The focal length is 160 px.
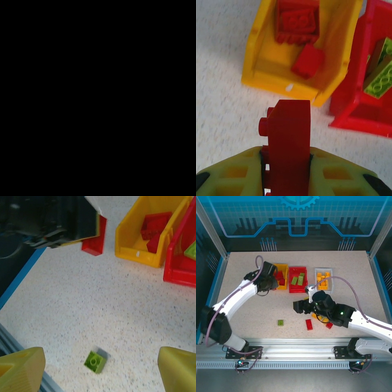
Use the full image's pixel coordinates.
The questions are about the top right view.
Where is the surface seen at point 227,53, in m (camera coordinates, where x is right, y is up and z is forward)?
(-0.101, 0.067, 0.234)

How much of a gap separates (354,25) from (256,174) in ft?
0.679

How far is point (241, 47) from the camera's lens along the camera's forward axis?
0.786 ft

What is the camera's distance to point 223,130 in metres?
0.227

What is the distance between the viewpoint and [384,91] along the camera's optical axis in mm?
272

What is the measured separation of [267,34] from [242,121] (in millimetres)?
141

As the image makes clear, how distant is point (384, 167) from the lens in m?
0.298

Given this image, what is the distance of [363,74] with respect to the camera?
20.1 cm

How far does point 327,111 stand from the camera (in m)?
0.273

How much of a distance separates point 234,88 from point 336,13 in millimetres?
198

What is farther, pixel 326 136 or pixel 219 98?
pixel 326 136

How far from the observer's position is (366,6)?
21.3cm

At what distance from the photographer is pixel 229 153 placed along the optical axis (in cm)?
22.8

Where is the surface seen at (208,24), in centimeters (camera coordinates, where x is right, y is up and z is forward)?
(-12.9, 11.1, 22.8)

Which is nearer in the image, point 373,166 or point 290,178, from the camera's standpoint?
point 290,178

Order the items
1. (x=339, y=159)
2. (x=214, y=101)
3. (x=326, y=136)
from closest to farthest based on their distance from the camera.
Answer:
(x=339, y=159) → (x=214, y=101) → (x=326, y=136)

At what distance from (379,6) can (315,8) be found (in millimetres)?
85

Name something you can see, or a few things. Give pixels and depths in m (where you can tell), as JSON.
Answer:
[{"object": "red brick", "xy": [290, 135], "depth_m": 0.072}, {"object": "yellow bin", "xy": [257, 65]}, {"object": "red bin", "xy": [346, 102], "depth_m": 0.210}]
